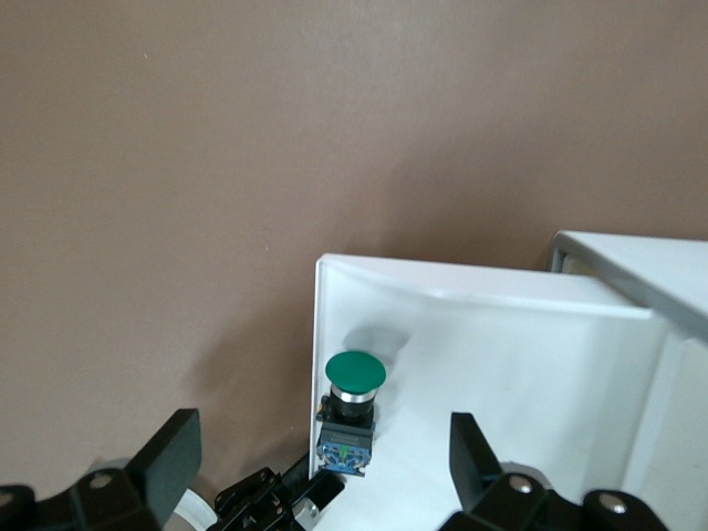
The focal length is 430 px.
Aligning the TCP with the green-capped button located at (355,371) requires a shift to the right.
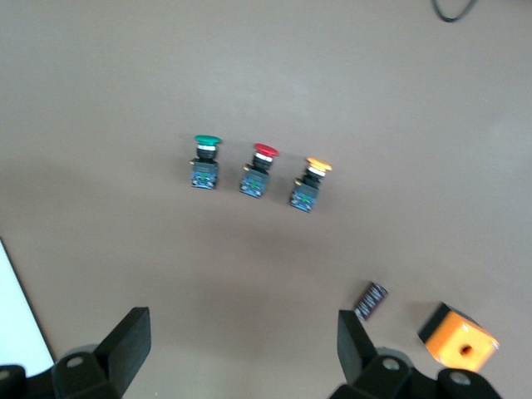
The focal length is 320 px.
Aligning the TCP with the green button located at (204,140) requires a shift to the left.
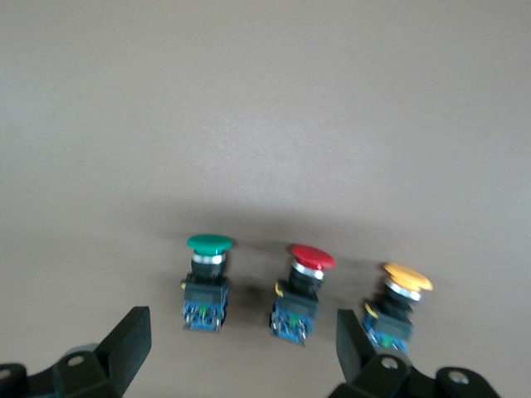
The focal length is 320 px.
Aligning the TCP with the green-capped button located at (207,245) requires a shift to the left.
